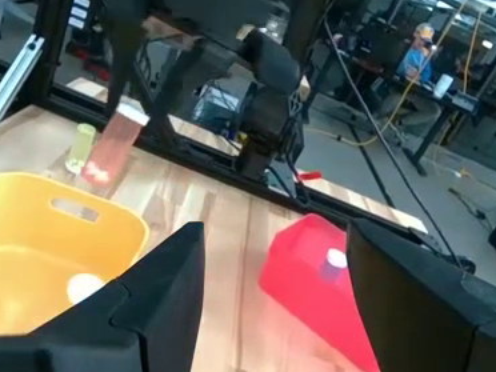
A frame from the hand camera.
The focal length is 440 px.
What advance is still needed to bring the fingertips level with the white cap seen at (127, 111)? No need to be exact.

Still 8 inches.

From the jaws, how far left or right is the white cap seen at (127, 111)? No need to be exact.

4 inches left to line up with the white cap seen at (127, 111).

